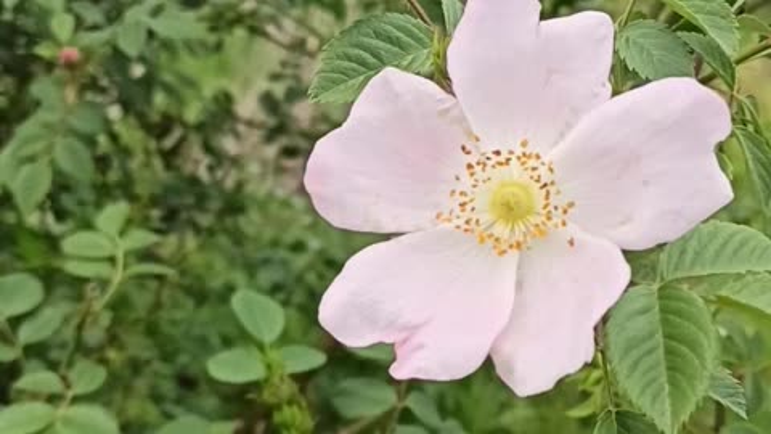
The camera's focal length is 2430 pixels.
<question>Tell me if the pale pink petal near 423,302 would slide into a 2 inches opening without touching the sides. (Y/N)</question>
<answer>Y</answer>
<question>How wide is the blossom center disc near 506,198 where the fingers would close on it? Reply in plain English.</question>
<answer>About 0.5 inches, judging by the image.</answer>
